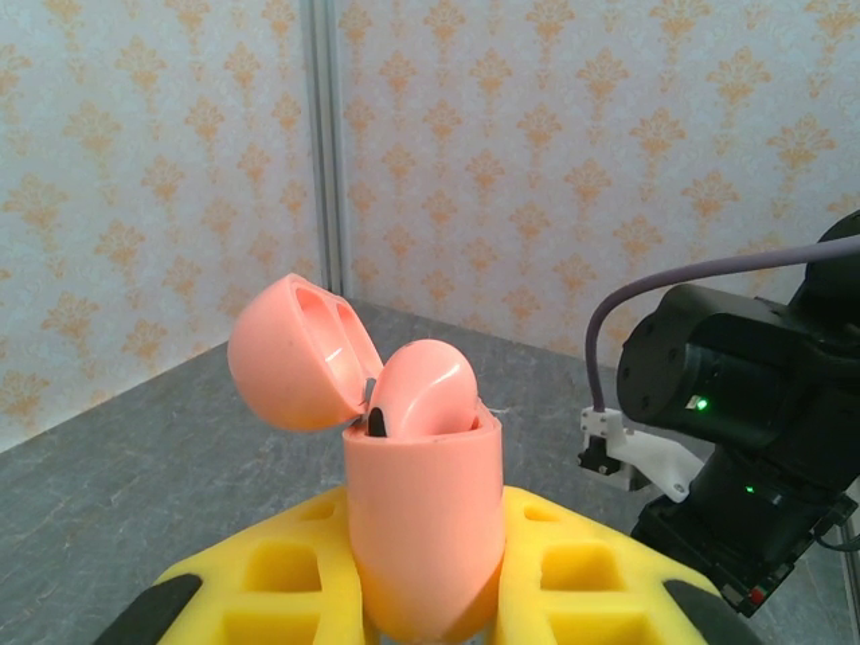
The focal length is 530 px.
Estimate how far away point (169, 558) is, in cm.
40.6
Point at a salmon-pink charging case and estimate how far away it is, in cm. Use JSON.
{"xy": [425, 511], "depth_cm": 6.1}
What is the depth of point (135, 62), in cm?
57.0
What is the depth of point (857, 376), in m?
0.232
